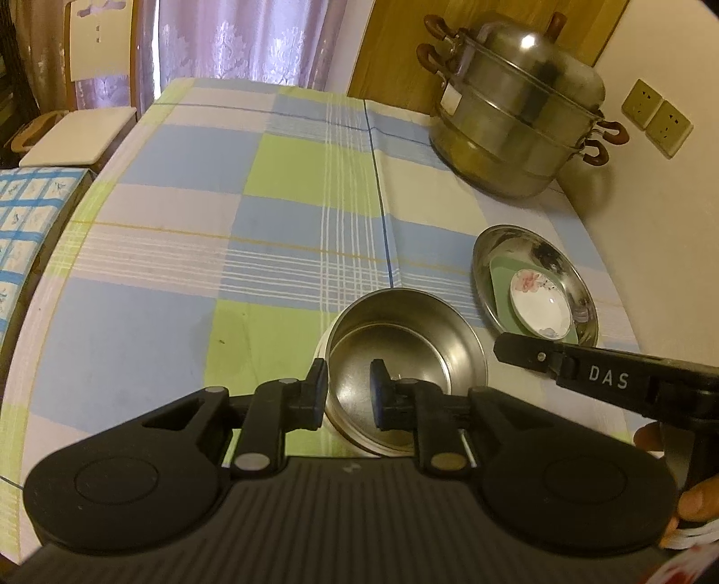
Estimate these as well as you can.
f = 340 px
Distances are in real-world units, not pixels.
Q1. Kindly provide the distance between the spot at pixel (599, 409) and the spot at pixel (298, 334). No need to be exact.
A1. 40 cm

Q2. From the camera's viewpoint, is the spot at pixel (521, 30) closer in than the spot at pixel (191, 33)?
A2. yes

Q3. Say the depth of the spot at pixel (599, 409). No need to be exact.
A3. 33 cm

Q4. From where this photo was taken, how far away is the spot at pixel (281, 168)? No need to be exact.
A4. 43 cm

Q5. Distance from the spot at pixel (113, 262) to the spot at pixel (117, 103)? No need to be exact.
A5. 159 cm

